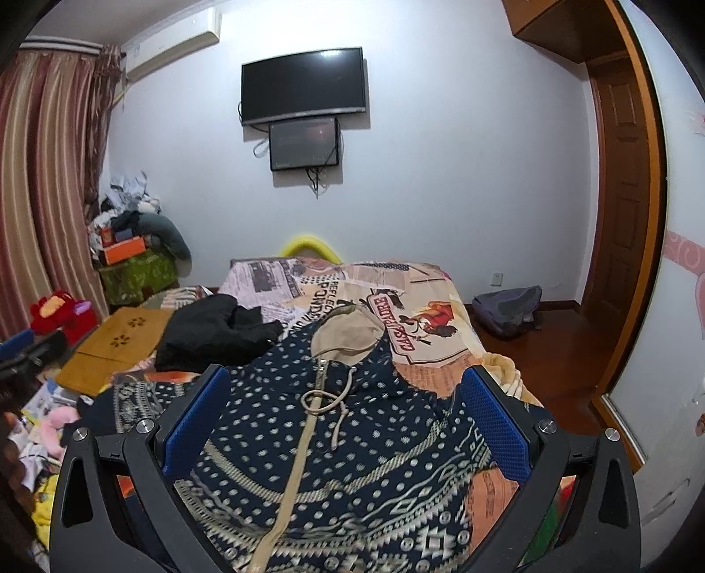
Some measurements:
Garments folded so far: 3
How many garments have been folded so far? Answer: 3 garments
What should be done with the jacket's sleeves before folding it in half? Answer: Fold them in flat
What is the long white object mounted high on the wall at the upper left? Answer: It is an air conditioner.
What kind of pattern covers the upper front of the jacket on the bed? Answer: It has small light spots scattered over a dark navy background.
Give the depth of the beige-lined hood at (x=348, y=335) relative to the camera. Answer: From the viewpoint of this photo, the beige-lined hood at (x=348, y=335) is 0.51 metres away.
